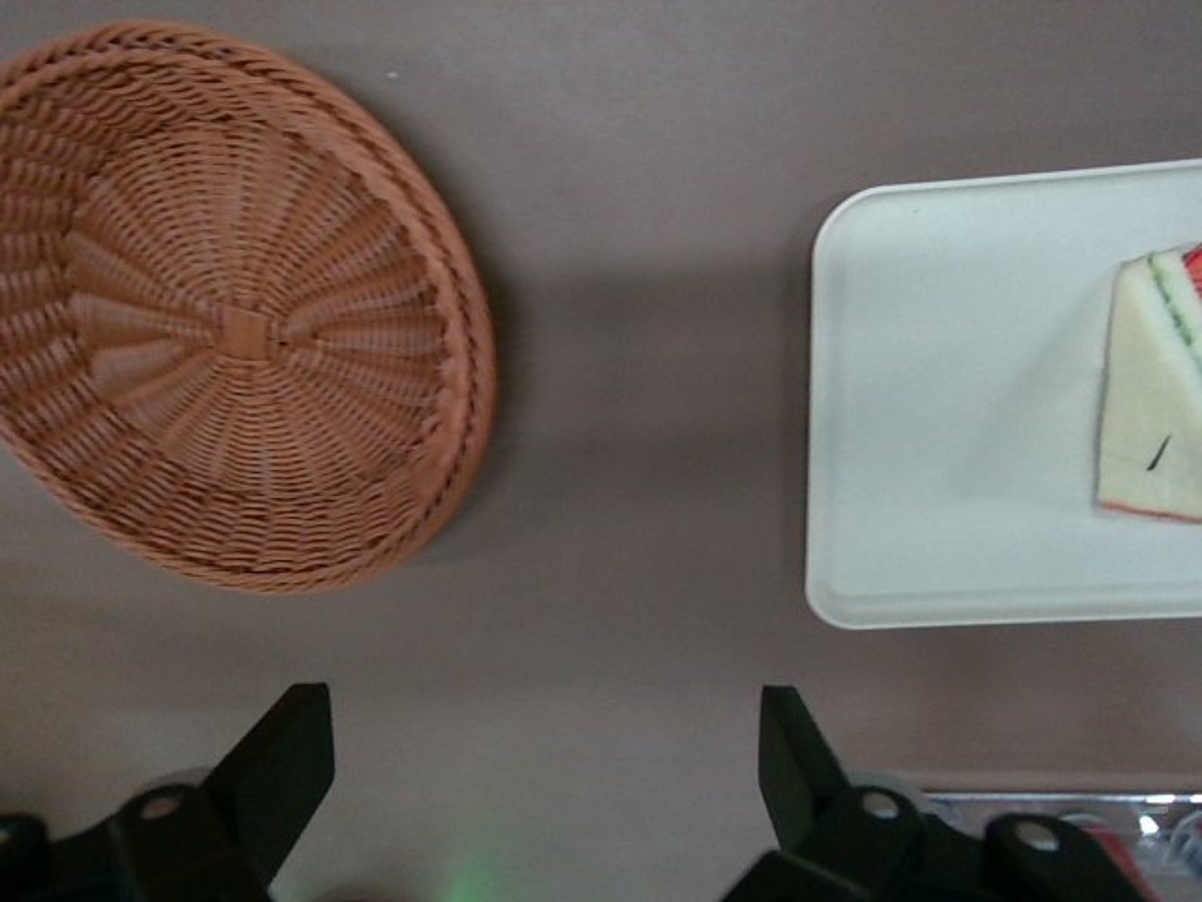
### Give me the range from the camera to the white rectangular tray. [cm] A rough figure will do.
39 cm

